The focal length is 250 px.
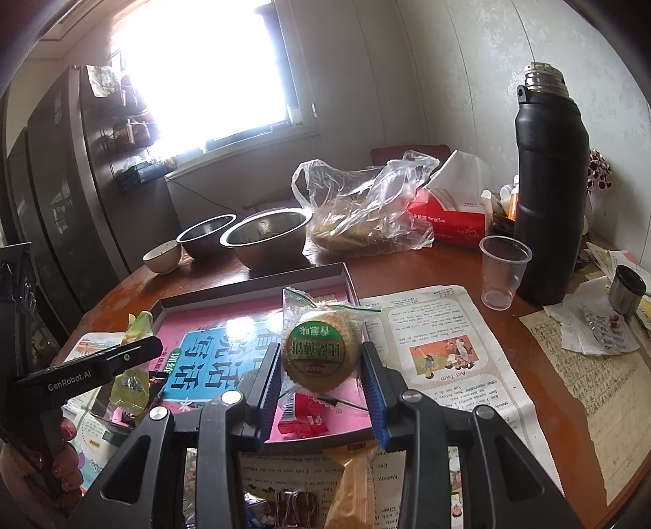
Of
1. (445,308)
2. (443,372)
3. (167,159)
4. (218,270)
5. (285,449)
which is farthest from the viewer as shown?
(167,159)

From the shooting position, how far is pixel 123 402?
148 millimetres

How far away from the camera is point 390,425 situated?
67 millimetres

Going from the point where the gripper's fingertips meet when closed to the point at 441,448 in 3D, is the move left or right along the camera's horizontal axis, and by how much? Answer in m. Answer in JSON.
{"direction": "right", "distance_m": 0.030}

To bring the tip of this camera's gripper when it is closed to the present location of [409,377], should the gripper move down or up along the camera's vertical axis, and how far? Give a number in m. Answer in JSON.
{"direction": "down", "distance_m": 0.048}

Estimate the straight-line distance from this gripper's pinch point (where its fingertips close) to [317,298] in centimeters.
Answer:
19.3

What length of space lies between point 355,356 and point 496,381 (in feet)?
0.557

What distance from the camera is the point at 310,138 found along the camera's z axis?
116.4 centimetres

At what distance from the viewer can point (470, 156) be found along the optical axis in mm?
318

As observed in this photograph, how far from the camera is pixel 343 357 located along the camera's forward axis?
101mm

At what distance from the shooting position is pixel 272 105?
1118 millimetres

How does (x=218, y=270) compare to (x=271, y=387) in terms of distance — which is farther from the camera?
(x=218, y=270)

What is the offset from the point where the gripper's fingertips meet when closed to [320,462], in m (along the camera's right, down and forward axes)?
(-0.003, 0.098, 0.025)

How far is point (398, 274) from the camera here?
35.1 centimetres

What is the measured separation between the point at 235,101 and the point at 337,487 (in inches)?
62.89

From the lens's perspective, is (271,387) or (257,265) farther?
(257,265)

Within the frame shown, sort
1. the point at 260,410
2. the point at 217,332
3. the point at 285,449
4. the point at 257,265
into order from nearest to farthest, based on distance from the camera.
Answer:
the point at 260,410, the point at 285,449, the point at 217,332, the point at 257,265

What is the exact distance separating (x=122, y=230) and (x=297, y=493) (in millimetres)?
1162

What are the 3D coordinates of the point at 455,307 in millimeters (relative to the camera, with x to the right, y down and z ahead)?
(157, 27, 266)

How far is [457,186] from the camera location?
0.356 m

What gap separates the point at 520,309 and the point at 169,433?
0.342 metres

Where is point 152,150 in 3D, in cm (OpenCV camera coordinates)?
(-88.4, -69.5, 93.5)

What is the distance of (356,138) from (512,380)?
52.26 inches

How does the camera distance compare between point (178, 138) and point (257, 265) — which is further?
point (178, 138)

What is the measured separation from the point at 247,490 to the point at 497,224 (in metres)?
0.495

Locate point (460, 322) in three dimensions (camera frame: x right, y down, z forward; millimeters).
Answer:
(153, 42, 245)

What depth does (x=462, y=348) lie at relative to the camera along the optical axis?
0.216 meters
